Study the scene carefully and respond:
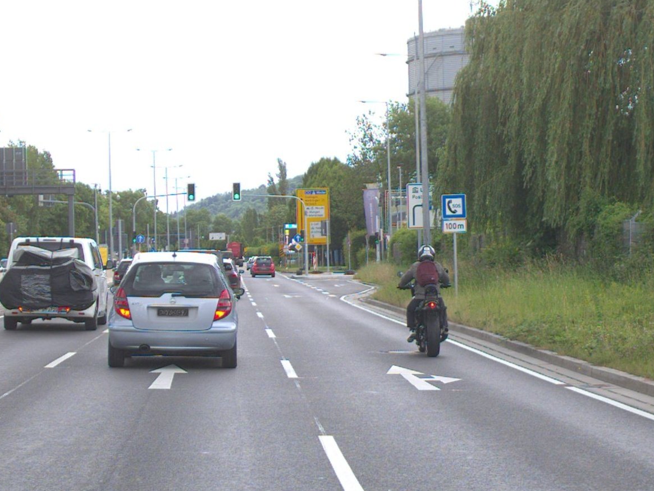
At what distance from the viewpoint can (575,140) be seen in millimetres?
51203

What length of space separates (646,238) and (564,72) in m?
7.35

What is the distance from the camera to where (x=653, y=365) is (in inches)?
968

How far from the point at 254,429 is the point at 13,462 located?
3.79 meters

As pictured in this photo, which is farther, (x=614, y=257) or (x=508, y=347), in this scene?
(x=614, y=257)

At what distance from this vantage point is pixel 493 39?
57324 mm

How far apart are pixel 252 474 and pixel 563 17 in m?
39.4

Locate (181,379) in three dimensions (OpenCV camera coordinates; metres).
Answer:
(-1.92, 1.74, 25.18)

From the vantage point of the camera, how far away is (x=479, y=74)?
55.9 meters

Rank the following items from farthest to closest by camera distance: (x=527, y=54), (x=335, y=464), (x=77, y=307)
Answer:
(x=527, y=54), (x=77, y=307), (x=335, y=464)

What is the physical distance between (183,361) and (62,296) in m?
11.7

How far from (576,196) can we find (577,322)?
63.2 feet

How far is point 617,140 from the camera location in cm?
5182

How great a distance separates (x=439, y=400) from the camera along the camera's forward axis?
2131 cm

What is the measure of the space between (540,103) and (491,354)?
20523mm

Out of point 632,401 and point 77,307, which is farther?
point 77,307

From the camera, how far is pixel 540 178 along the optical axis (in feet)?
181

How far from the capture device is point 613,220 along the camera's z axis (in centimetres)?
4940

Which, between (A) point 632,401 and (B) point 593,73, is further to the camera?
(B) point 593,73

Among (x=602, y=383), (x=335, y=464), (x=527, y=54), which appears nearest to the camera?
(x=335, y=464)

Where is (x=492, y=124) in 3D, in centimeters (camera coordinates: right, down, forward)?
(484, -349, 5637)

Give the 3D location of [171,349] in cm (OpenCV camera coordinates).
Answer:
(-202, 134, 2492)

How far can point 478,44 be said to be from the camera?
57.6m
